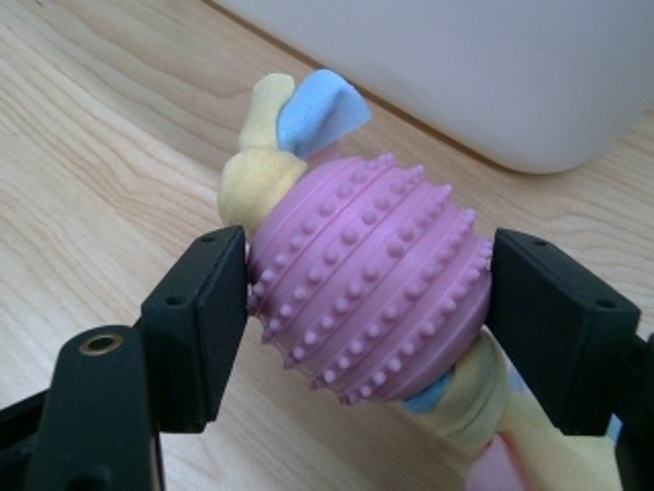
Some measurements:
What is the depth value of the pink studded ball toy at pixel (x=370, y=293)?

approximately 8.7 centimetres

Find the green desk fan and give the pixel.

not in this picture

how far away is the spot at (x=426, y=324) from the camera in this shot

approximately 8.7 centimetres

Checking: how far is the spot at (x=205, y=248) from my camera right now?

approximately 9.0 centimetres

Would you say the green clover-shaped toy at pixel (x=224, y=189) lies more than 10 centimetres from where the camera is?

green clover-shaped toy not visible

